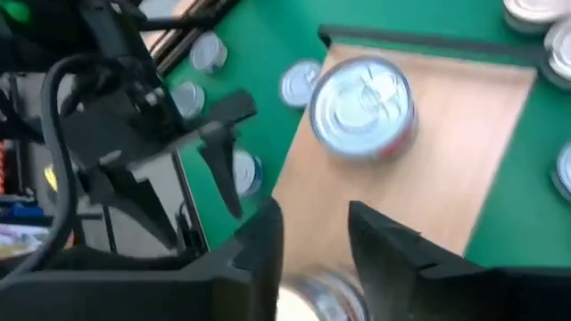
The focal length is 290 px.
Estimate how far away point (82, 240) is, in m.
2.115
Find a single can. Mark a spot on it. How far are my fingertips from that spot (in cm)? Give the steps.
Where the fingertips would meet: at (317, 211), depth: about 10.9 cm
Single can: at (365, 106), depth: about 23.9 cm
Forward = object depth - fingertip depth = 23.9 - 10.9 = 13.0 cm
Right of the fingertips: about 5.3 cm
Down from the fingertips: about -6.4 cm
Distance = sqrt(forward^2 + right^2 + down^2) = sqrt(13.0^2 + 5.3^2 + (-6.4)^2) = 15.4 cm
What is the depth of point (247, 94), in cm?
23.1
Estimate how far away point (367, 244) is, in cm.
8.4
